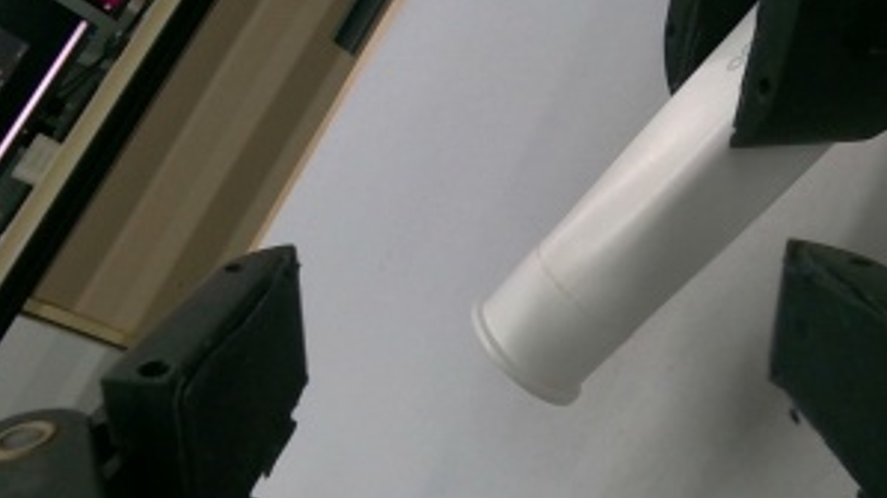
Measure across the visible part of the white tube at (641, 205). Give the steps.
Actual size ≈ 2.3 cm
Opposite edges: (609, 172), (701, 265)
Size in the image = √((701 − 609)² + (265 − 172)²) = 131 px
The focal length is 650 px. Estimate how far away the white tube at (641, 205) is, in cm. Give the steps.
Depth = focal length × actual size ÷ size in the image = 650 × 2.3 ÷ 131 = 11.4 cm
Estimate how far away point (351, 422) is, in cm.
24.5
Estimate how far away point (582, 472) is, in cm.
15.7
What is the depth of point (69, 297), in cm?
127.1
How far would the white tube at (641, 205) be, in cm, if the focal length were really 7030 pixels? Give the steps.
Depth = focal length × actual size ÷ size in the image = 7030 × 2.3 ÷ 131 = 123.4 cm
